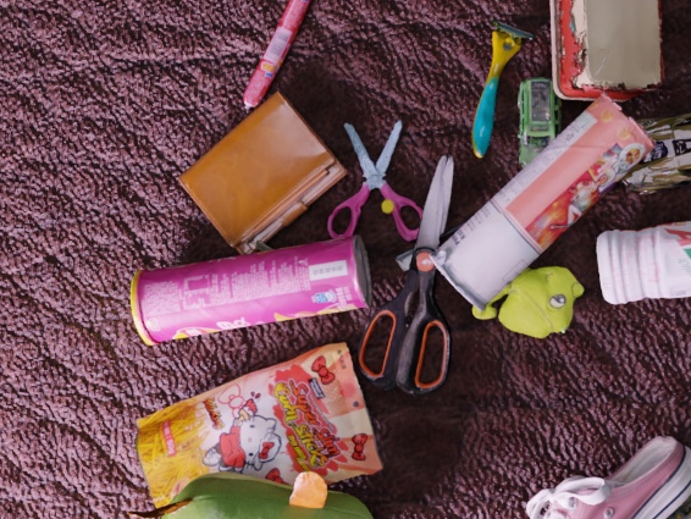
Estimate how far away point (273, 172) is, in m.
1.050
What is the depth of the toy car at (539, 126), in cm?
105.6
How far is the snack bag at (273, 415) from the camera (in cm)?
104.1
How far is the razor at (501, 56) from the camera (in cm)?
106.4
